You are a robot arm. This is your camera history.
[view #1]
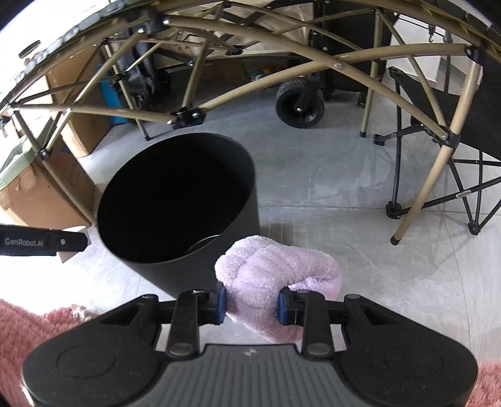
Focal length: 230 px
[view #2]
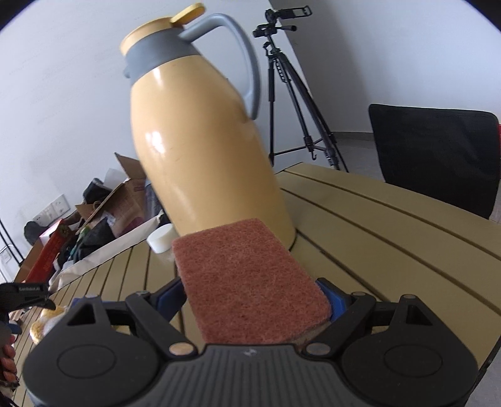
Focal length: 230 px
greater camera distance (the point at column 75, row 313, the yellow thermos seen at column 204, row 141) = the yellow thermos seen at column 204, row 141
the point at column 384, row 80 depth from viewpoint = 1569 mm
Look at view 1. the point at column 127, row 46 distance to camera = 201 mm
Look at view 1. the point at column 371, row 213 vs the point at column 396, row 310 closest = the point at column 396, row 310
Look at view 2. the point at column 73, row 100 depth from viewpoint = 741 mm
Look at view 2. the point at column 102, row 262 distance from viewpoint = 523 mm
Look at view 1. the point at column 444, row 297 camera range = 394 mm
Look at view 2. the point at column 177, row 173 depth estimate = 214 mm
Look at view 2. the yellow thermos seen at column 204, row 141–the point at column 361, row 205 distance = 229 mm
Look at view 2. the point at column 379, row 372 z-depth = 42 mm
